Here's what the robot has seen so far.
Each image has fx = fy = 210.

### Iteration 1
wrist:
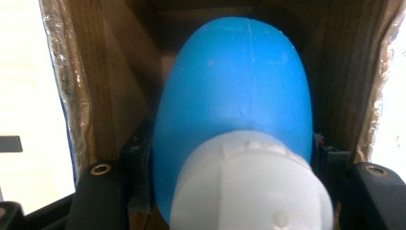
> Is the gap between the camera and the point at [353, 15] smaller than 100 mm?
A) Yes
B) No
A

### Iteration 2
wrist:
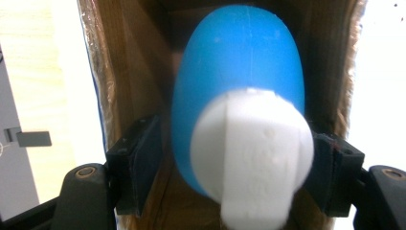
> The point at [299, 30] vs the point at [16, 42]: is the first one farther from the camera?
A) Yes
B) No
B
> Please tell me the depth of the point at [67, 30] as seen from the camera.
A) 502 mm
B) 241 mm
B
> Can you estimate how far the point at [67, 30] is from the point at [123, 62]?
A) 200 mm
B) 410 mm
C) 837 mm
A
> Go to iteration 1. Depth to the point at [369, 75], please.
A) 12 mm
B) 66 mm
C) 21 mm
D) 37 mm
B
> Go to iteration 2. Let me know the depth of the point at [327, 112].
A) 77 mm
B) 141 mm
A
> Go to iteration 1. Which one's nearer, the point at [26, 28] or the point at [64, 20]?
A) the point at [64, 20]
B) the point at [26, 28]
A
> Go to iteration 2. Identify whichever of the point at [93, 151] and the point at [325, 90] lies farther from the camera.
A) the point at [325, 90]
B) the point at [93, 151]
B
